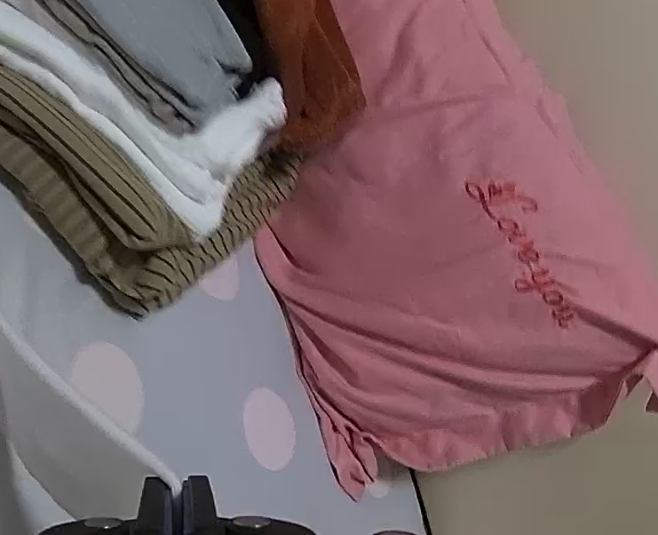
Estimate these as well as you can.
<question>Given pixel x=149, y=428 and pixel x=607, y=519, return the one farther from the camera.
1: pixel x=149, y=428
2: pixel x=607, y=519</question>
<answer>2</answer>
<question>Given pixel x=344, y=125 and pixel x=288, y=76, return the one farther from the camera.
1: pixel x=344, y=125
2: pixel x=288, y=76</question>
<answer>1</answer>
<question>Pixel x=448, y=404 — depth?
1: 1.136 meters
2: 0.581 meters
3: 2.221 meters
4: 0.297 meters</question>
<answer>2</answer>
